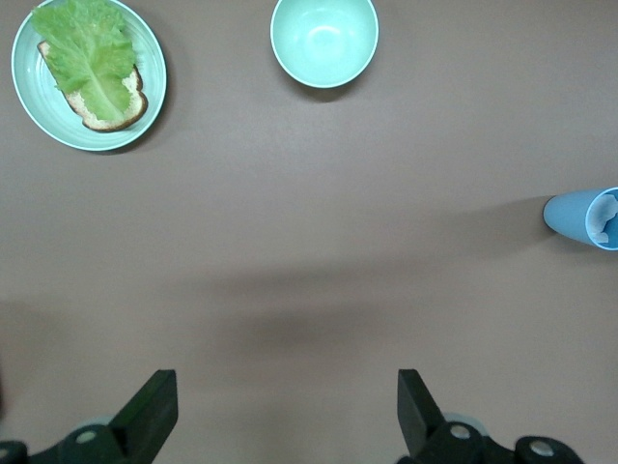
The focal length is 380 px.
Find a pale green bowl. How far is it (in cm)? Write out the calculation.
Location: (324, 39)
Endpoints: (271, 43), (377, 43)
Span in pixels = 377 - 271 = 106 px
Physical span ≈ 13.5 cm
Depth = focal length × physical span / span in pixels = 380 × 13.5 / 106 = 48.4 cm
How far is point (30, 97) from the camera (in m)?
0.506
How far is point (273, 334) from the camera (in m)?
0.575
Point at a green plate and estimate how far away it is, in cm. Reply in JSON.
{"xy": [43, 101], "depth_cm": 51.2}
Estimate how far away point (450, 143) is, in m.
0.539
